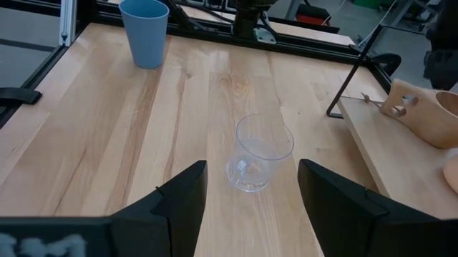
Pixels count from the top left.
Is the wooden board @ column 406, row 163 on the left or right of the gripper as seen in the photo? Right for the wooden board @ column 406, row 163.
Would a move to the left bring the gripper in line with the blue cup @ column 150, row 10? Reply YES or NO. YES.
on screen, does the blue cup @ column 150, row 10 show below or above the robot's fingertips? The blue cup @ column 150, row 10 appears above the robot's fingertips in the image.
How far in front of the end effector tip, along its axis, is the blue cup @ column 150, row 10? That'd be 37.3 centimetres.
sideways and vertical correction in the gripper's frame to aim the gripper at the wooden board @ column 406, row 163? The gripper should go 25.7 centimetres right and 11.5 centimetres down.
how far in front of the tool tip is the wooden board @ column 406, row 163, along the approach 21.3 centimetres in the pointing direction.
